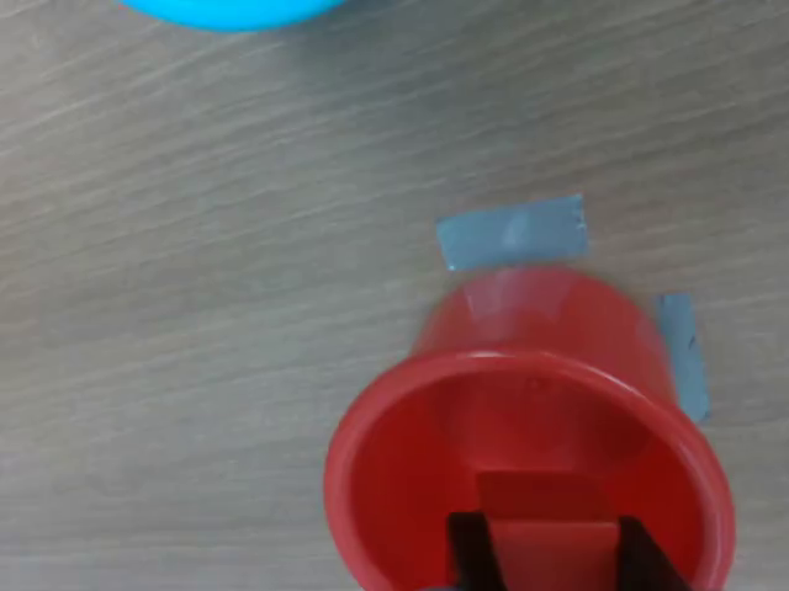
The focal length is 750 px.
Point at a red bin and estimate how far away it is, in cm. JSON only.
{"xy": [530, 413], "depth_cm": 24.2}
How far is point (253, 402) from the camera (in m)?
0.278
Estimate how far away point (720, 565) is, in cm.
16.9
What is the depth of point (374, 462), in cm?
20.1
